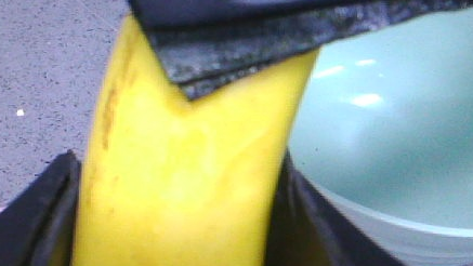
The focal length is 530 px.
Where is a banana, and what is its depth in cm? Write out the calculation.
Pixel: (180, 173)
Edge pixels: (81, 184), (268, 221)
Size in pixels = √((268 - 81)² + (221 - 184)²) = 191 px
True size ≈ 3.5 cm
Depth = focal length · true size / size in pixels = 530 · 3.5 / 191 = 9.7 cm
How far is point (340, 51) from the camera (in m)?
0.37
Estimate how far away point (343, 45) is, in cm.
37.0
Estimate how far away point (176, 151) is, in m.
0.09
